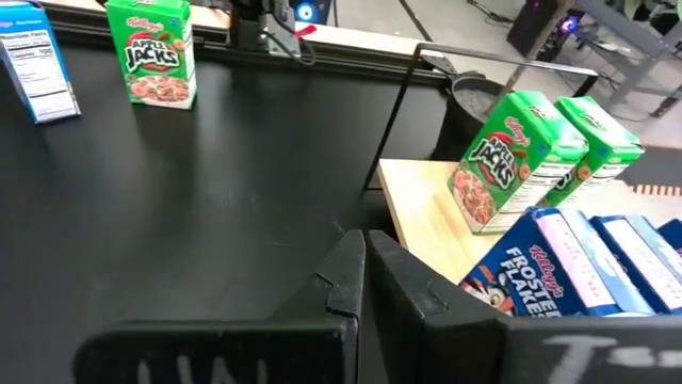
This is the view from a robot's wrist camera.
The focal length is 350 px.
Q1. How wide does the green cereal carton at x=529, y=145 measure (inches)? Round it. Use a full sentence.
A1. The true width of the green cereal carton at x=529, y=145 is 3 inches.

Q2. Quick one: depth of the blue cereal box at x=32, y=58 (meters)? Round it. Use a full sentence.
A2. The range from the camera to the blue cereal box at x=32, y=58 is 0.34 meters.

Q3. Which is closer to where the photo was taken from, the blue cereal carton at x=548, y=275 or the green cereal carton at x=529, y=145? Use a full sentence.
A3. Of the blue cereal carton at x=548, y=275 and the green cereal carton at x=529, y=145, the lower depth value goes to the blue cereal carton.

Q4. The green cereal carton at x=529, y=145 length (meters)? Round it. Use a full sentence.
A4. Physically, the green cereal carton at x=529, y=145 is about 0.13 meters in length.

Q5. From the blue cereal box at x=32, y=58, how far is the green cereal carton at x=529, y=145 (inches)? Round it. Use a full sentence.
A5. The segment joining the blue cereal box at x=32, y=58 and the green cereal carton at x=529, y=145 has a length of 19 inches.

